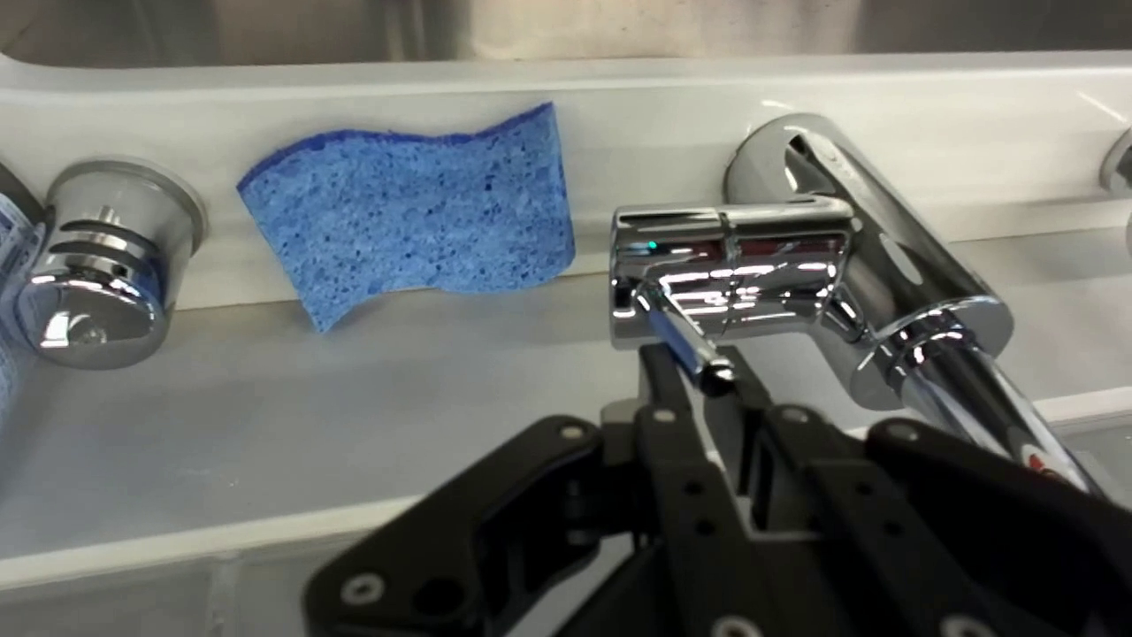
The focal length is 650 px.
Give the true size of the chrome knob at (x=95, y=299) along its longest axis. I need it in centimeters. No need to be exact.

Around 7 cm.

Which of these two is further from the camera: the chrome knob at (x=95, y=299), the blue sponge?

The blue sponge.

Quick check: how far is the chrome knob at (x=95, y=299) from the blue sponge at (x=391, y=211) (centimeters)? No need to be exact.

Around 9 cm.

